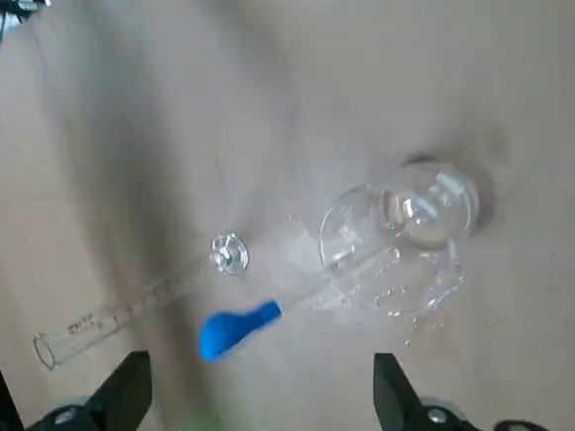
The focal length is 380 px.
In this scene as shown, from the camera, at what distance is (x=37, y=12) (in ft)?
1.926

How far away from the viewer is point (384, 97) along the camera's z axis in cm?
33.9

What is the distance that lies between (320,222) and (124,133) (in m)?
0.329

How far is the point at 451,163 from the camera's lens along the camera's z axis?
1.060ft

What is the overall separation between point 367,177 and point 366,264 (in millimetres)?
90

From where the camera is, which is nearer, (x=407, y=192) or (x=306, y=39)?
(x=407, y=192)

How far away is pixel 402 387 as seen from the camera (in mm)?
110

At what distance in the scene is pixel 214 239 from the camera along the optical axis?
50.8cm

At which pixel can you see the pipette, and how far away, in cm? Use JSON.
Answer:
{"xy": [234, 330], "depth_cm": 27.5}

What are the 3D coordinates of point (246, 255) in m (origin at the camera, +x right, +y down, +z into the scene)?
(-0.051, 0.051, 0.484)

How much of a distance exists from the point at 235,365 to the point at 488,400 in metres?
0.337

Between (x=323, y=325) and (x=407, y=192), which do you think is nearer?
(x=407, y=192)

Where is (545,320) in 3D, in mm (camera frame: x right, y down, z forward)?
(216, 88, 317)

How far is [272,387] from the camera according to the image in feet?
1.735

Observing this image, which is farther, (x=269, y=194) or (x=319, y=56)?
(x=269, y=194)

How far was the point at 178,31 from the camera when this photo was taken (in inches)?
17.51

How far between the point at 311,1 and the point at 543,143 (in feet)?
0.758

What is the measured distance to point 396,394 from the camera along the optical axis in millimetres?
106
